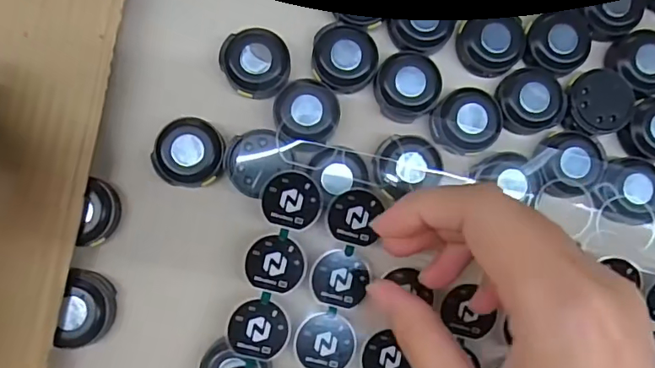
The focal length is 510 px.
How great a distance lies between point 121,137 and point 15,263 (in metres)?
0.066

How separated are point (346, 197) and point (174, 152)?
2.97 inches

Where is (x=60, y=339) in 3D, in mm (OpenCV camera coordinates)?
(-107, 63, 206)

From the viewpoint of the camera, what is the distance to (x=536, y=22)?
0.237 m

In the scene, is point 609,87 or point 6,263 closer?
point 6,263

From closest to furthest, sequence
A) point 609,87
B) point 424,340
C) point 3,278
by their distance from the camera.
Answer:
point 424,340
point 3,278
point 609,87

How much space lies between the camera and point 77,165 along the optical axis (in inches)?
8.34

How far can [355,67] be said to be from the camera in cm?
22.8

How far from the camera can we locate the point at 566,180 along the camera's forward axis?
0.746 feet

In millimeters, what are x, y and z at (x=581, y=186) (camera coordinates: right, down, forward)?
(112, 1, 227)

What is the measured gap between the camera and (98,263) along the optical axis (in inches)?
8.64

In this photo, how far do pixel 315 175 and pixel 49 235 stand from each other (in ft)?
0.362

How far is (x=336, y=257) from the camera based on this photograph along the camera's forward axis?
220 millimetres

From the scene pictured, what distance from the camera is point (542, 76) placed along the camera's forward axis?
0.767 ft

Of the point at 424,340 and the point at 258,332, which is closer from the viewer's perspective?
the point at 424,340

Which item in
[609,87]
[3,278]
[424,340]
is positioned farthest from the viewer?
[609,87]

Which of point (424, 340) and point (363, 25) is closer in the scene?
point (424, 340)

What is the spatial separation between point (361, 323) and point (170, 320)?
0.279ft

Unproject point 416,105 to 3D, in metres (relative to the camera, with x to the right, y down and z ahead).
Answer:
(0.040, -0.035, 0.229)

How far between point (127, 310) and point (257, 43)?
0.129 m

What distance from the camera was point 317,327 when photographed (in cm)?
21.7

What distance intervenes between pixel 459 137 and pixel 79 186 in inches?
6.40

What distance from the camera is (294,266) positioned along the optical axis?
217mm
